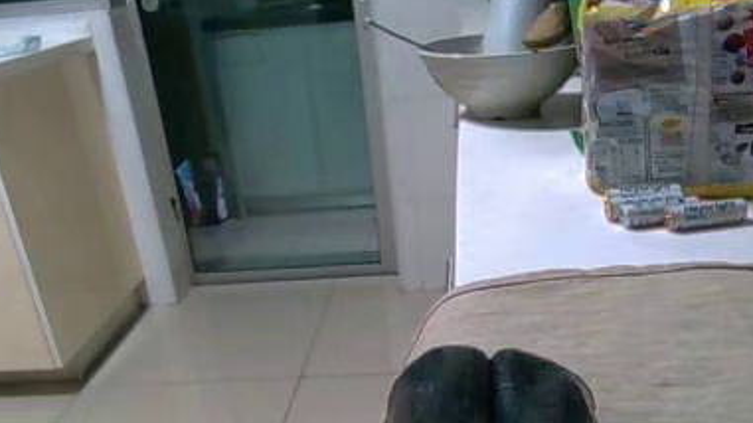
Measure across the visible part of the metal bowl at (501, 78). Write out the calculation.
True size ≈ 12.3 cm
Edge pixels: (428, 71), (561, 84)
Size in the image = √((561 - 428)² + (84 - 71)²) = 134 px
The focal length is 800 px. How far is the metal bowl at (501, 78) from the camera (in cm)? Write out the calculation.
Distance from the camera = focal length × true size / size in the image = 800 × 12.3 / 134 = 73.4 cm
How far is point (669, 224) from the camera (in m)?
0.47
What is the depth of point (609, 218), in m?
0.49
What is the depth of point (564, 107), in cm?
76.7
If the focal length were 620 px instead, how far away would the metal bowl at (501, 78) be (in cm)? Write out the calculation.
Distance from the camera = focal length × true size / size in the image = 620 × 12.3 / 134 = 56.9 cm
